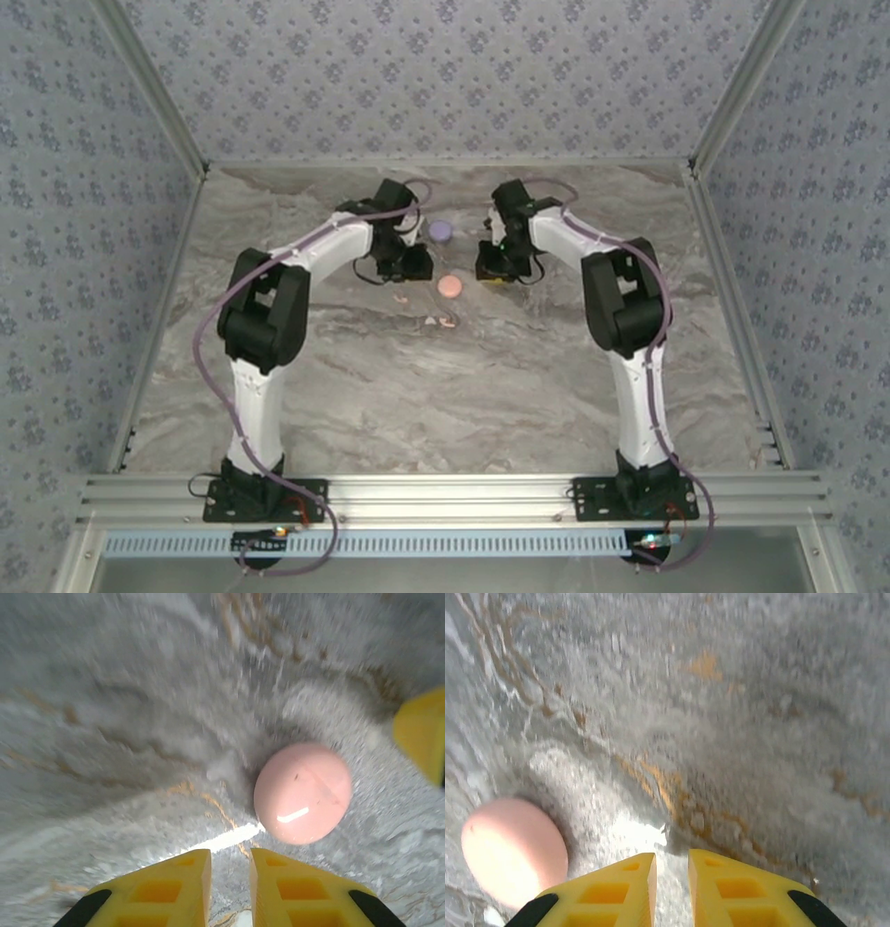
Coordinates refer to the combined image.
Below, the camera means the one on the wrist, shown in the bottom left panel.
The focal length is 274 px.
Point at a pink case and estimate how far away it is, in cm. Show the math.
Position in the image: (303, 792)
Edges: (271, 833), (332, 752)
Span in the image = √((332 - 271)² + (833 - 752)²) = 101 px
Actual span ≈ 4.6 cm
Depth = focal length · actual span / span in the image = 274 · 4.6 / 101 = 12.5 cm
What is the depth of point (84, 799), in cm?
10.5
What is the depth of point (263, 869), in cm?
7.4
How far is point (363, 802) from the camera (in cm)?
16.6
